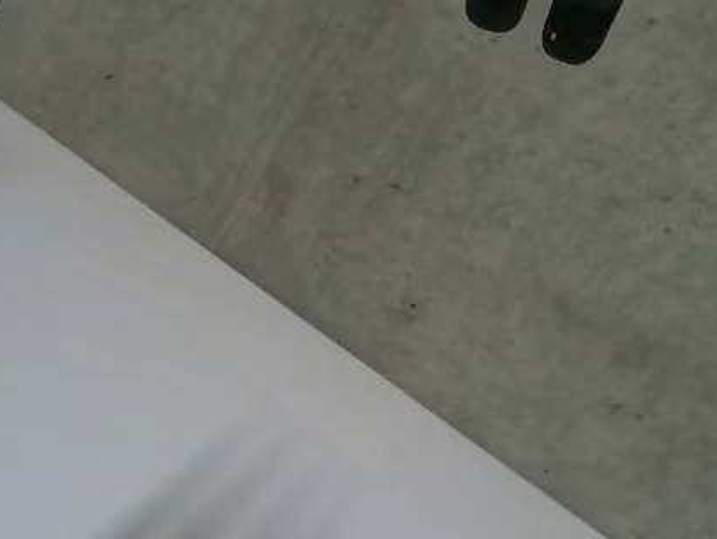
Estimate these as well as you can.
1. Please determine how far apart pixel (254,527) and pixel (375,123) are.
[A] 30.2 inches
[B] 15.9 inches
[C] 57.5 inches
B
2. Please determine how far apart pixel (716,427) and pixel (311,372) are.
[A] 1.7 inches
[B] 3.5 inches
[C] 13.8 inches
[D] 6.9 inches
C
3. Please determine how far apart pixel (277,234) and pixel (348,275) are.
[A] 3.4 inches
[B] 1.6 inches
A
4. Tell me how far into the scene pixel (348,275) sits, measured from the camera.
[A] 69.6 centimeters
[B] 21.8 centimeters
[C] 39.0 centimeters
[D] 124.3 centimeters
A
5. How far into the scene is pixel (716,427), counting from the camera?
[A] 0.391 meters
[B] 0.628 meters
B
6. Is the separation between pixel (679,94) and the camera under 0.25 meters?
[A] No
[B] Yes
A
